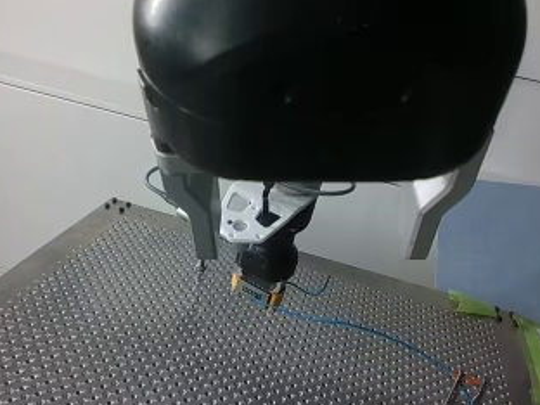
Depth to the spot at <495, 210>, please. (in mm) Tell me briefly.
Looking through the camera, the spot at <495, 210> is about 1276 mm away.
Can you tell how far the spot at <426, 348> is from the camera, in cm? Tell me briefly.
From the lens, the spot at <426, 348> is about 82.3 cm away.
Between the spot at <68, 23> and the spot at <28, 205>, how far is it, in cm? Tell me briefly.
The distance from the spot at <28, 205> to the spot at <68, 23> is 59.7 cm.
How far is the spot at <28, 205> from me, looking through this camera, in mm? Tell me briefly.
The spot at <28, 205> has a depth from the camera of 1724 mm.
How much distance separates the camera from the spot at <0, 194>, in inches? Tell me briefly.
Seen from the camera, the spot at <0, 194> lies at a depth of 68.3 in.
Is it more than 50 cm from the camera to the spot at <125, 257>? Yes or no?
Yes.
